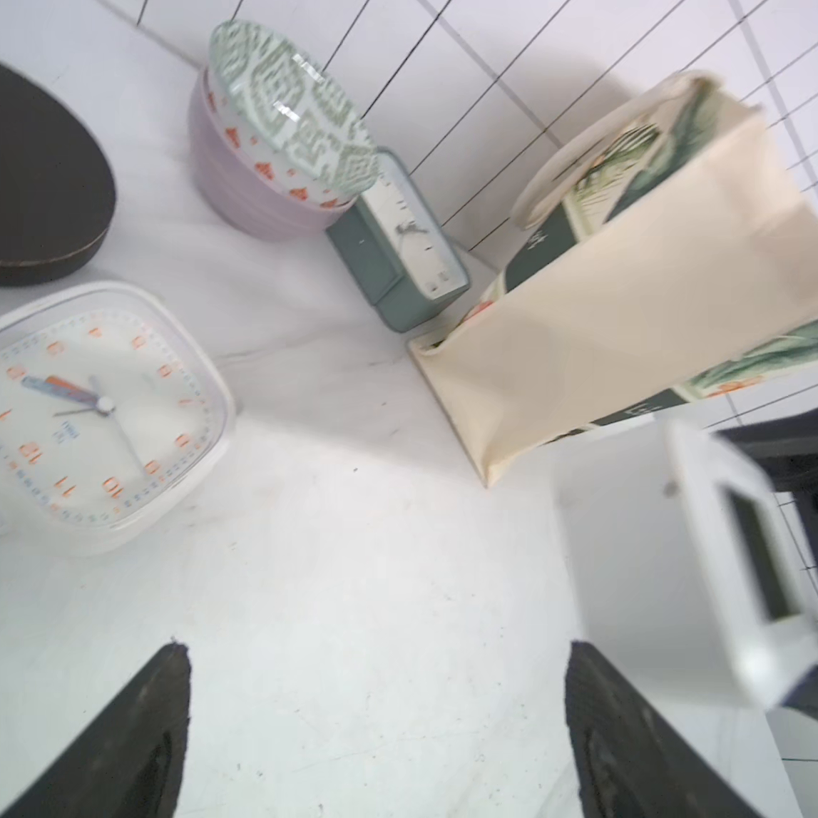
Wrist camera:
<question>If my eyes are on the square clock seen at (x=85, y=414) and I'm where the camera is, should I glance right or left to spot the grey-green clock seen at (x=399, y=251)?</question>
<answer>right</answer>
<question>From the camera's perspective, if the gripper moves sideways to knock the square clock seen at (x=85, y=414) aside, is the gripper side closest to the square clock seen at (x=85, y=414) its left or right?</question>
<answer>left</answer>
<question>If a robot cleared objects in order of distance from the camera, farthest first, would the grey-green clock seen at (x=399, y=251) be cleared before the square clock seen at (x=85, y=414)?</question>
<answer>yes</answer>
